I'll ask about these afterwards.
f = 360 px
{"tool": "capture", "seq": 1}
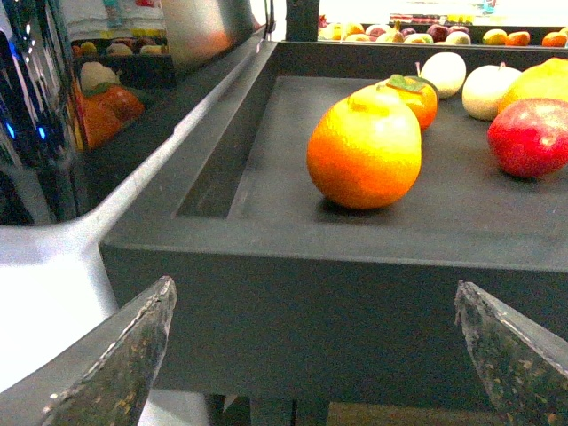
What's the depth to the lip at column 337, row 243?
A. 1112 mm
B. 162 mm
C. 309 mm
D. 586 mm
B
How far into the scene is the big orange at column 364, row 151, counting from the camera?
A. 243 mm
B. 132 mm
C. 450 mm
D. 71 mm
A
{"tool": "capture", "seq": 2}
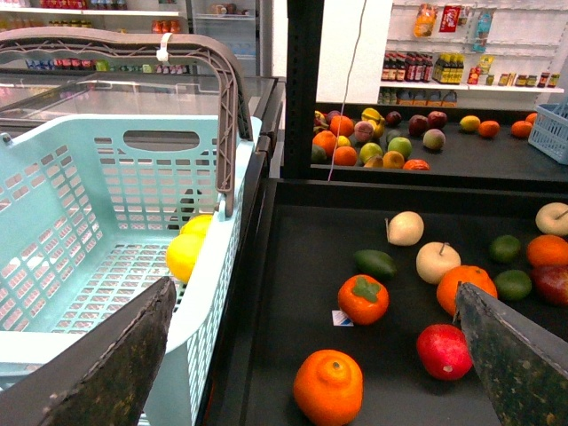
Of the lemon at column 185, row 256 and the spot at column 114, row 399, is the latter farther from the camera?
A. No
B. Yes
A
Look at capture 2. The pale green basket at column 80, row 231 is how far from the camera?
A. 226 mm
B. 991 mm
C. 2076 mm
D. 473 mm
D
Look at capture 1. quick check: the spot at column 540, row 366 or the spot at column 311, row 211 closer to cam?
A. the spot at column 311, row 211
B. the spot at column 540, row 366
B
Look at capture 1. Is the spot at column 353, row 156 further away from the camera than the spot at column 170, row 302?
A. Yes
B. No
A
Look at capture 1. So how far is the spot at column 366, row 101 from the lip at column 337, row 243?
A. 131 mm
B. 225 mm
A
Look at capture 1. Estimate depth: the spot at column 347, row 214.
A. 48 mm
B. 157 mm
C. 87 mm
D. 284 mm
D
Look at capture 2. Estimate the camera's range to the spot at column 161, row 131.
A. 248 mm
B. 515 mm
B
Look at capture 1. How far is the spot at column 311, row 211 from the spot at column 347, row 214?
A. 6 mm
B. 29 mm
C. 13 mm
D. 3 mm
B
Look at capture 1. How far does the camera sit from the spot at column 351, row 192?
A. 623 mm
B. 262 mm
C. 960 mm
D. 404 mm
B
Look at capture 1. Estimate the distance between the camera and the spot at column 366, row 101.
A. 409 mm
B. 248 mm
B
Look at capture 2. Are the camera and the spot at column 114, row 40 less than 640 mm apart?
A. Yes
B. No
A
